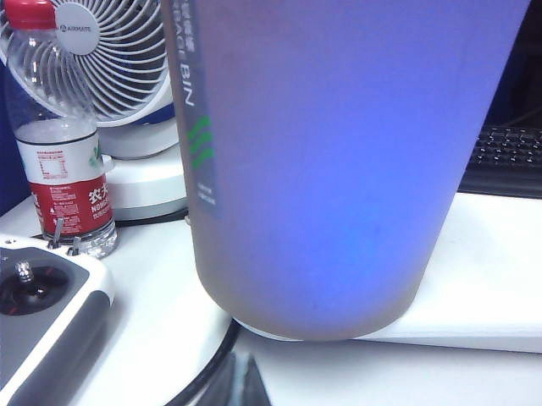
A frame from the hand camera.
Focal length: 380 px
(1) Which is the more distant of the spot at (286, 353) and the spot at (353, 102)?
Solution: spot at (286, 353)
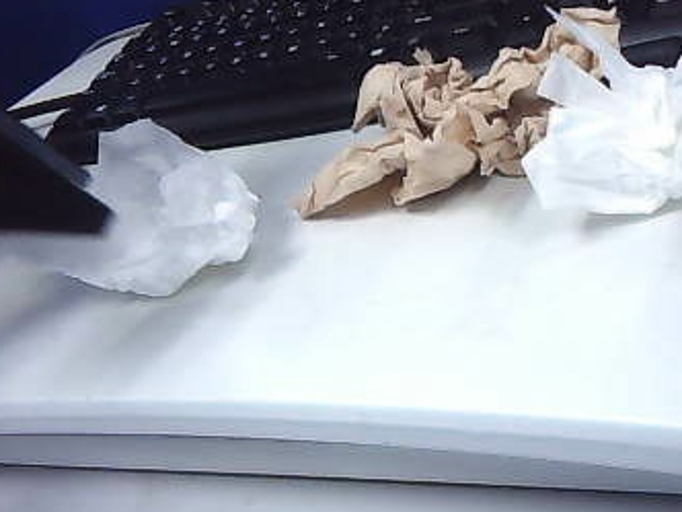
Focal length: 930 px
(2) Which is the more distant of the spot at (504, 19) and the spot at (615, 364)?
Solution: spot at (504, 19)
